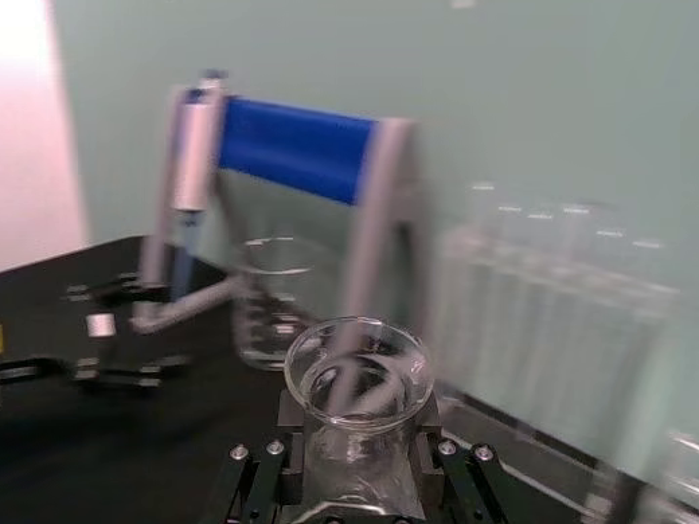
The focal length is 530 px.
Prompt: Tell me if the spot at pixel x=444, y=71 is farther away than the spot at pixel x=442, y=448. (Y/N)
Response: Y

Prompt: What depth does the camera see the spot at pixel x=576, y=30 at?
Response: Approximately 14.5 inches

Prompt: Do you think the spot at pixel x=24, y=19 or the spot at pixel x=413, y=145 is closer to the camera?
Response: The spot at pixel x=413, y=145

Prompt: Distance, the spot at pixel x=402, y=229 to the spot at pixel x=398, y=281?
Response: Approximately 4.6 inches

Prompt: Which is at less depth: the spot at pixel x=402, y=229 or the spot at pixel x=398, y=281?
Response: The spot at pixel x=402, y=229

